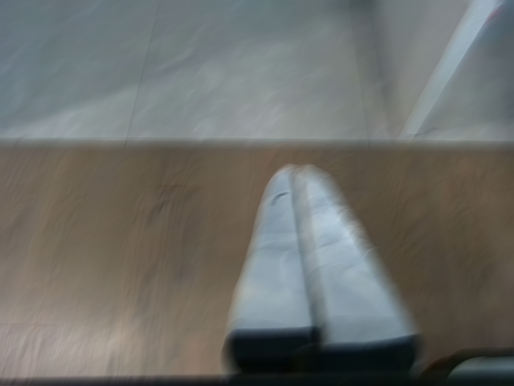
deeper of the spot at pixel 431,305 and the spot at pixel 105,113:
The spot at pixel 105,113
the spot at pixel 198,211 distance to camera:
785 mm
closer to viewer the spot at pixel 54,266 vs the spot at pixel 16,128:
The spot at pixel 54,266
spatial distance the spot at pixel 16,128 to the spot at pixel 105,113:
232 mm
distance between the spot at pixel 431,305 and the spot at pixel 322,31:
814 mm
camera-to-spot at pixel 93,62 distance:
1021 mm
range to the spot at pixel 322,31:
1045 mm
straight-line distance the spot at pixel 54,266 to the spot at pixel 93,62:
607 mm
